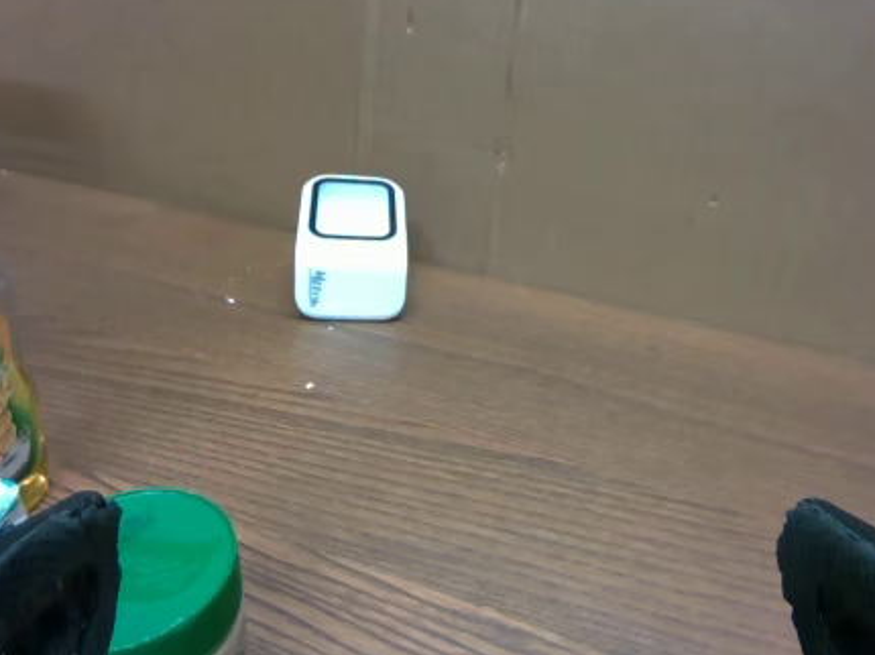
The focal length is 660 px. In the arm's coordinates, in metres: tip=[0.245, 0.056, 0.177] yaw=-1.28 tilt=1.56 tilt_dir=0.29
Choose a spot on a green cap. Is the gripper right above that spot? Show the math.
Green cap: at (180, 586)
Going straight down, the gripper lands: below the picture
Gap right in the picture ~ -0.077 m
Gap up in the picture ~ 0.074 m
Picture right, in the arm's axes = (cos(yaw), sin(yaw)) = (cos(-1.28), sin(-1.28)) = (0.287, -0.958)
Picture up, in the arm's axes = (-sin(yaw), cos(yaw)) = (0.958, 0.287)
Move = gap right * picture right + gap up * picture up = -0.077 * (0.287, -0.958) + 0.074 * (0.958, 0.287) = (0.049, 0.095) m
Goal = tip + move = (0.245, 0.056) + (0.049, 0.095) = (0.294, 0.151) m
Length of the move = sqrt(0.049**2 + 0.095**2) = 0.107 m
Lined up (within 0.02 m)? 0.107 >= 0.02, so no
